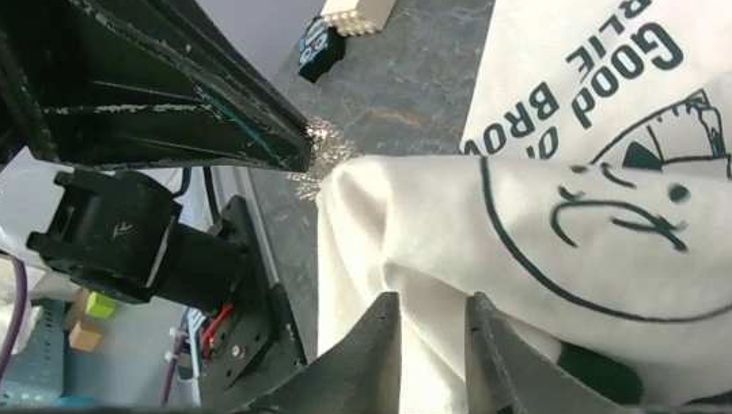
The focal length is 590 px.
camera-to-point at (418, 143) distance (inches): 16.1
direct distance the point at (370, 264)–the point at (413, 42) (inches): 13.0
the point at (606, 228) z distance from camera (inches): 5.7
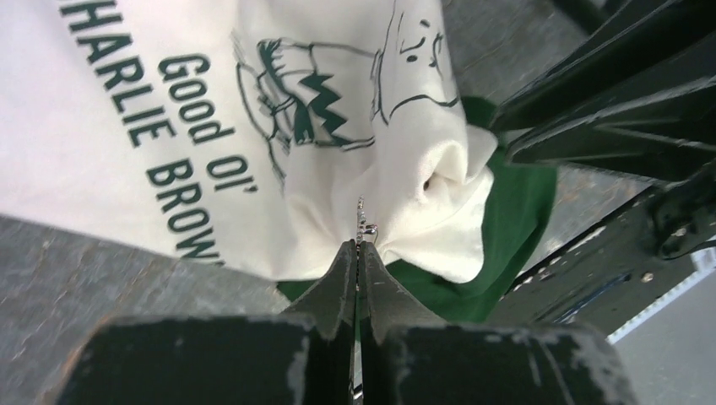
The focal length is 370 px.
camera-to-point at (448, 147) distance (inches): 5.9
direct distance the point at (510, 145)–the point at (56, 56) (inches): 10.4
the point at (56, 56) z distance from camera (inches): 8.6
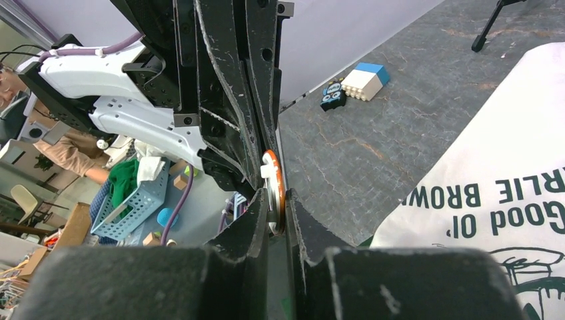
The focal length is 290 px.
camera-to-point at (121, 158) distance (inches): 44.1
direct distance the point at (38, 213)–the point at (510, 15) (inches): 229.7
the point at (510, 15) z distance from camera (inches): 17.2
